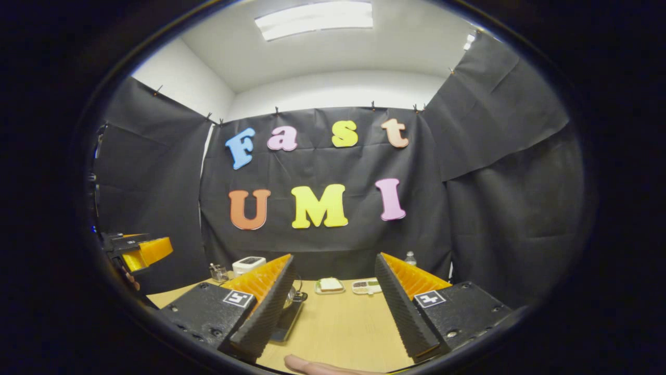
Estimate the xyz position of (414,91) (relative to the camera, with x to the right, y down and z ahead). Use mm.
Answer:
(1091, -1524, 1675)

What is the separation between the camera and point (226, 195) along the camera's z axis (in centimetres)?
103.1

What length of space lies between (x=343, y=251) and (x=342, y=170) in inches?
23.24

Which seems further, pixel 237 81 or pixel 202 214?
pixel 237 81

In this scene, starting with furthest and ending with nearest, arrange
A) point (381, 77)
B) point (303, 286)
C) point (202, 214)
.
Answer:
point (381, 77) > point (202, 214) > point (303, 286)

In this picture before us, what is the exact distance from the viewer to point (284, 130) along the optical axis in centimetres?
120.8

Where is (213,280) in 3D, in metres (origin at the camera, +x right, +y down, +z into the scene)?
(-0.673, 0.562, 0.618)

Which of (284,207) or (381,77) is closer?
(284,207)

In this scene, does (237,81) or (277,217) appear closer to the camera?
(277,217)

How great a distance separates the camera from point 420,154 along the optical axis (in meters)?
1.099

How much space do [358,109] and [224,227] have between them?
1.470 metres

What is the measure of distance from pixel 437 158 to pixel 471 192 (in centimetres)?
45.4

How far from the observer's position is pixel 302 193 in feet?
3.520

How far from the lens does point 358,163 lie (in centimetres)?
111.7

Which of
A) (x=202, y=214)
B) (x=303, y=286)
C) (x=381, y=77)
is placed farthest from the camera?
(x=381, y=77)

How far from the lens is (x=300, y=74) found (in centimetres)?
201.9

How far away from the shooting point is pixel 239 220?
99.9 cm

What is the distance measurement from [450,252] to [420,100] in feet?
6.449

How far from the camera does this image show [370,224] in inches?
39.34

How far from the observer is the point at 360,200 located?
104.6 cm

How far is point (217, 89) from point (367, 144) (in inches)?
103.63

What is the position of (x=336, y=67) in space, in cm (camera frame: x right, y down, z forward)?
(4.6, -220.4, 192.3)

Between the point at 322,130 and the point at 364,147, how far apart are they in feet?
1.154
